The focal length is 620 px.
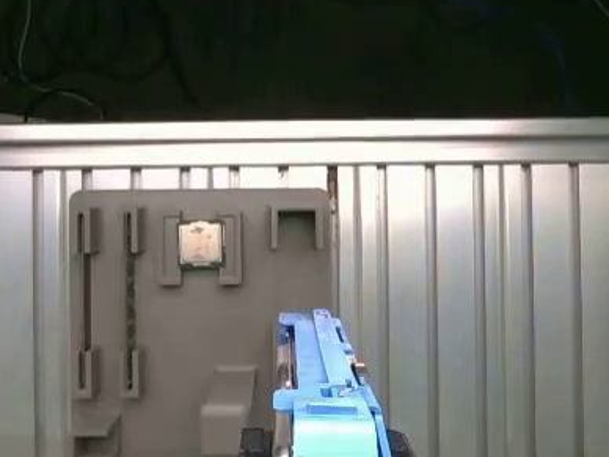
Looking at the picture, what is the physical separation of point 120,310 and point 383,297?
211 millimetres

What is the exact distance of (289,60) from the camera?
1342 millimetres

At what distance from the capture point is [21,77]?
4.345ft

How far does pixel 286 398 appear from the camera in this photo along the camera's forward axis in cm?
15.2

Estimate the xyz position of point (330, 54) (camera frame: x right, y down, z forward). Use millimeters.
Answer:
(56, -380, 1346)

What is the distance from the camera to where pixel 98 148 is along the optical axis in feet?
1.643

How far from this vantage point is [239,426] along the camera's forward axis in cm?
35.8

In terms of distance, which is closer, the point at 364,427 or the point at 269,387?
the point at 364,427

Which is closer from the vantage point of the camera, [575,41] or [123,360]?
[123,360]

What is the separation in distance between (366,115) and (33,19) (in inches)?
29.82

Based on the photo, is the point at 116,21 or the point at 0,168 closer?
the point at 0,168

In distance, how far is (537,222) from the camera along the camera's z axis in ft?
1.693

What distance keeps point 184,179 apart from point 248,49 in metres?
0.903

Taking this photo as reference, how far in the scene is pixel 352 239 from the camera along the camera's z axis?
50.9 cm

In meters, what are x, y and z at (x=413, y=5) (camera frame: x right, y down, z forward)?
(0.239, -0.489, 1.353)

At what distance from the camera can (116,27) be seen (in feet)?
4.363

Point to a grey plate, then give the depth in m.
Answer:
(195,319), 0.494 m

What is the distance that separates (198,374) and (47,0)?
1.139m
